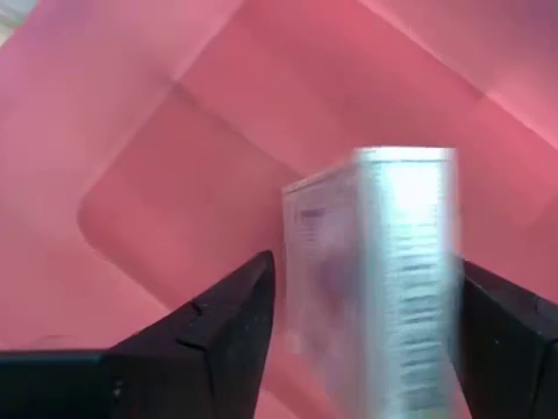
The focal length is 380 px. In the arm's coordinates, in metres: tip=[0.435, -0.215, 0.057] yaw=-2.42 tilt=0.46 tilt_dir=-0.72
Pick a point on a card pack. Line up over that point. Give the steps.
Card pack: at (377, 274)
Where the gripper would land: (361, 274)
Gap right in the picture ≈ 0.003 m
Gap up in the picture ≈ 0.002 m
Picture right, in the arm's axes = (cos(yaw), sin(yaw)) = (cos(-2.42), sin(-2.42)) = (-0.751, -0.661)
Picture up, in the arm's axes = (-sin(yaw), cos(yaw)) = (0.661, -0.751)
Move = gap right × picture right + gap up × picture up = 0.003 × (-0.751, -0.661) + 0.002 × (0.661, -0.751) = (-0.001, -0.003) m
New position = tip + move = (0.435, -0.215) + (-0.001, -0.003) = (0.434, -0.218) m
Length of the move = √((-0.001)² + (-0.003)²) = 0.003 m
Lined up already (within 0.02 m)? 0.003 < 0.02, so yes
